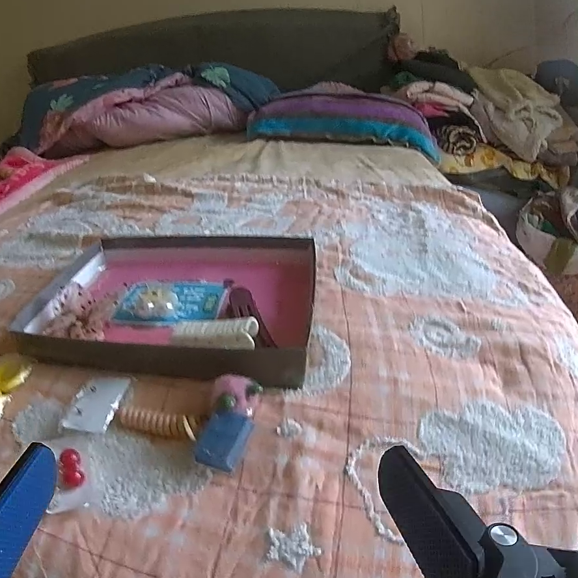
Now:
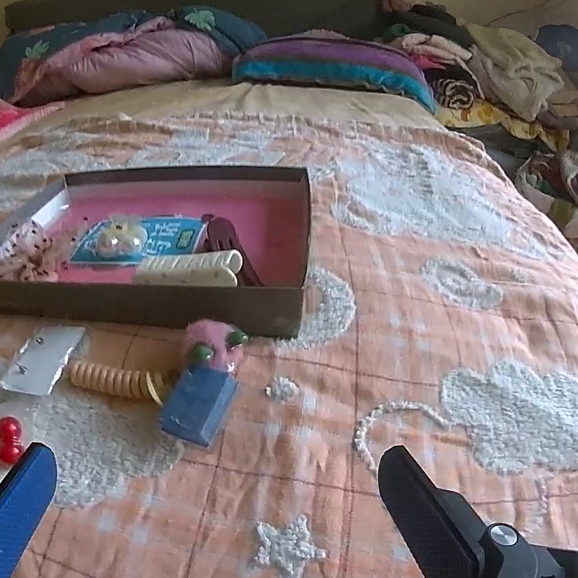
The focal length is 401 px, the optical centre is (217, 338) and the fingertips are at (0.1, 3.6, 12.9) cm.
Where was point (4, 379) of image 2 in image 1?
[65, 419]
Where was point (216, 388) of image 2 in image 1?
[237, 427]
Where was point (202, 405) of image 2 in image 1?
[227, 440]
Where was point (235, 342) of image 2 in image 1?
[253, 392]
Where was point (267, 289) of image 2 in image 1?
[279, 350]
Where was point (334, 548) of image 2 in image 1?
[328, 547]
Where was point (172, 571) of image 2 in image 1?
[203, 566]
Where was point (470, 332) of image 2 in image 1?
[448, 379]
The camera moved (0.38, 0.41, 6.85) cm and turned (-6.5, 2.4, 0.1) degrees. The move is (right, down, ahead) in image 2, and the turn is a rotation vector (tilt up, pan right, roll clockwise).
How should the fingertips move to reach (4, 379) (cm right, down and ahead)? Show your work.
Same point in image 1: (65, 419)
Lens distortion: too large to triangulate
Depth by eye ≈ 24.3 cm
Right of the camera ≈ -14.4 cm
Down from the camera ≈ 2.8 cm
From the fingertips = (right, down, depth) - fingertips = (-14.4, 2.8, 24.3) - (0.1, 3.6, 12.9) = (-14.5, -0.8, 11.4) cm
Between the fingers? no
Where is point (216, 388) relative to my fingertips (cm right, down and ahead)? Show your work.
Same point in image 1: (237, 427)
Lens distortion: small
With the camera's turn undone = (237, 427) rotated by (6.5, -2.4, -0.1) degrees = (220, 380)
Parallax in y = 380 - 388 = -8 px, too small to triangulate
Depth by eye ≈ 22.1 cm
Right of the camera = (x - centre x) × depth / focal length = (216 - 217) × 22.1 / 401 = -0.1 cm
Down from the camera = (y - centre y) × depth / focal length = (388 - 338) × 22.1 / 401 = 2.8 cm
From the fingertips = (right, down, depth) - fingertips = (-0.1, 2.8, 22.1) - (0.1, 3.6, 12.9) = (-0.2, -0.8, 9.2) cm
Between the fingers? no
